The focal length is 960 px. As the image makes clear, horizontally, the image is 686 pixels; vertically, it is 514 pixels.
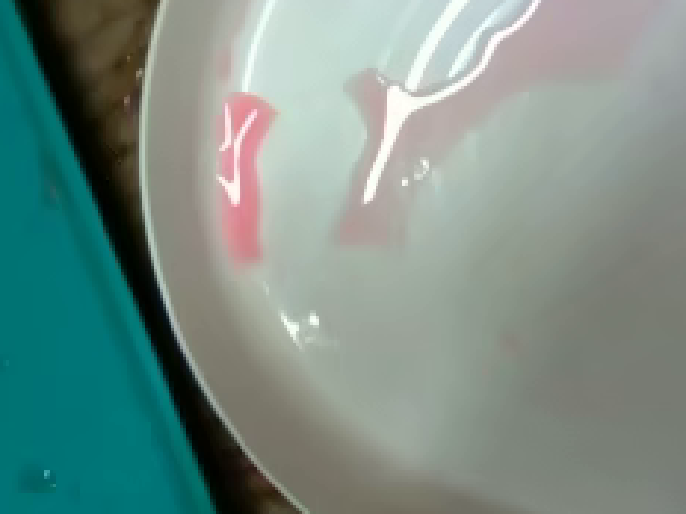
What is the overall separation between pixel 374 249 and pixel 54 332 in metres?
0.084

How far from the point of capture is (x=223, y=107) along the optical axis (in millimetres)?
202

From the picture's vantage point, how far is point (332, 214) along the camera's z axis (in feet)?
0.684

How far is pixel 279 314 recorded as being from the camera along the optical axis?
212mm

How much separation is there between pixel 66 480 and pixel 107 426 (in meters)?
0.020

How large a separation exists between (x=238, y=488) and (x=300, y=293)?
0.181 feet

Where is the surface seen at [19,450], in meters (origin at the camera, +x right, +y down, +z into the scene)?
(-0.084, 0.051, 0.239)

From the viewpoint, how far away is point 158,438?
0.232m

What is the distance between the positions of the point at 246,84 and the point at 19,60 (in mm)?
57

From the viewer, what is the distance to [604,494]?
21.0 centimetres

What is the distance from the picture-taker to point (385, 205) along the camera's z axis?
208mm

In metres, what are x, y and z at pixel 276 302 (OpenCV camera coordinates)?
(-0.015, 0.010, 0.211)

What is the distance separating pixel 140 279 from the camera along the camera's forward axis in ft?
0.739

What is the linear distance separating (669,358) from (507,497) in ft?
0.141

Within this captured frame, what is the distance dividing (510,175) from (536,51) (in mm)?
24

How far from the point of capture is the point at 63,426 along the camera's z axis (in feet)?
0.774

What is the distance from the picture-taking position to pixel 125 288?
0.220 m

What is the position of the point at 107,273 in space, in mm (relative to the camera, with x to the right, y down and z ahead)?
(-55, 4, 221)
